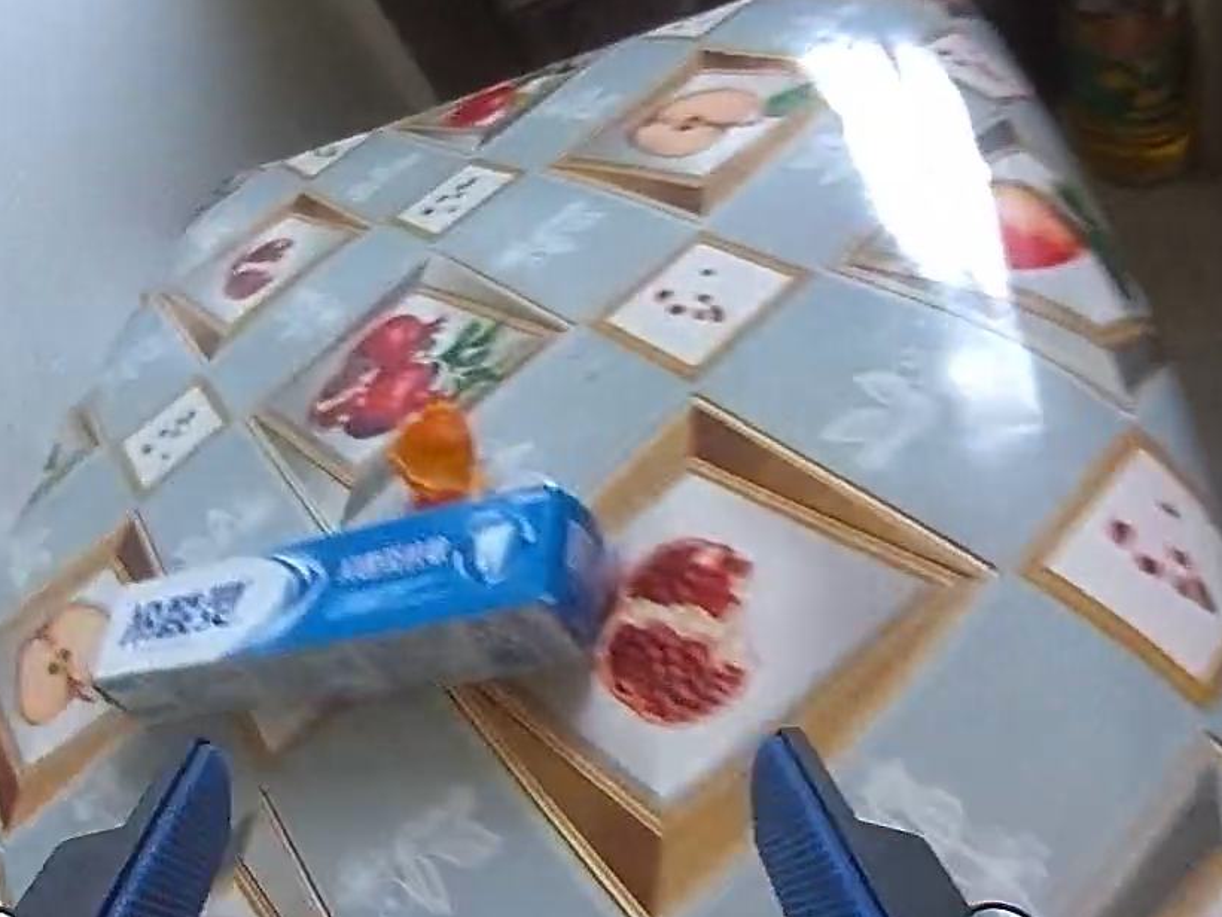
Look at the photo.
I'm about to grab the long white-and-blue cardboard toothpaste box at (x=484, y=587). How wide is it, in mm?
57 mm.
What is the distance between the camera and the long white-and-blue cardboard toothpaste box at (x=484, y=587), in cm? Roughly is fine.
27 cm.
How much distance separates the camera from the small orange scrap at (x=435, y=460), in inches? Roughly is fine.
13 in.
